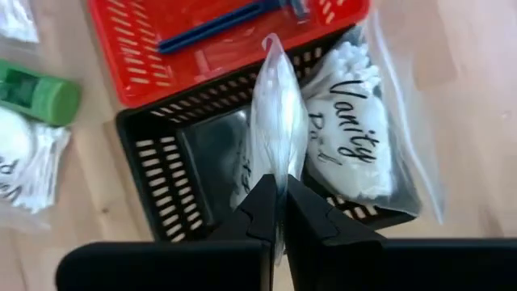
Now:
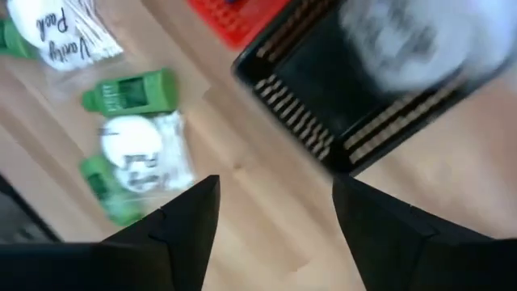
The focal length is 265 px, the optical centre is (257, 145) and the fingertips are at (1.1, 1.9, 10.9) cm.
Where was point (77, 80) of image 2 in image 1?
out of view
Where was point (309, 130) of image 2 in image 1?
[177, 208]
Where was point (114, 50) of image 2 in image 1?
[28, 36]
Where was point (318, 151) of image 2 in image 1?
[173, 234]
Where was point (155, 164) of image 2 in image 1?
[10, 171]
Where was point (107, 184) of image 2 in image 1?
out of view
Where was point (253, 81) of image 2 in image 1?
[134, 138]
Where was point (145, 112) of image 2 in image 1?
[25, 114]
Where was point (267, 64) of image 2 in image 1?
[170, 123]
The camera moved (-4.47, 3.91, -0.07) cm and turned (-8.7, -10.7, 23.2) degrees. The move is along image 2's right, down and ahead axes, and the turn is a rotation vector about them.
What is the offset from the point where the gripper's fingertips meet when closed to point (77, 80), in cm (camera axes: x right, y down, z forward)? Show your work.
In image 1: out of view, so can't triangulate
Depth by eye ≈ 26.7 cm
Right of the camera ≈ -18.4 cm
Down from the camera ≈ -6.6 cm
Offset = (right, down, depth) - fingertips = (-18.4, -6.6, 26.7) - (1.1, 1.9, 10.9) = (-19.5, -8.5, 15.8) cm
Between the fingers? no
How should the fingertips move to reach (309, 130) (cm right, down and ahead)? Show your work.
In image 1: (177, 208)
Lens distortion: small
Corrected for the turn = (177, 208) rotated by (8.7, 10.7, -23.2) degrees = (250, 181)
Disparity in x = 250 - 309 = -59 px
Pixels from centre = 250 - 257 = -7 px
Depth = (focal length × move right - pixels from centre × move ahead) / disparity = (265 × (-4.47) - (-7) × (-0.07)) / (-59) = (-1184.55 - 0.49) / (-59) = -1185.04 / (-59) = 20.1 cm
Right of the camera = (x - centre x) × depth / focal length = (309 - 257) × 20.1 / 265 = 3.9 cm
Down from the camera = (y - centre y) × depth / focal length = (130 - 145) × 20.1 / 265 = -1.1 cm
Offset = (right, down, depth) - fingertips = (3.9, -1.1, 20.1) - (1.1, 1.9, 10.9) = (2.8, -3.0, 9.2) cm
Between the fingers? no
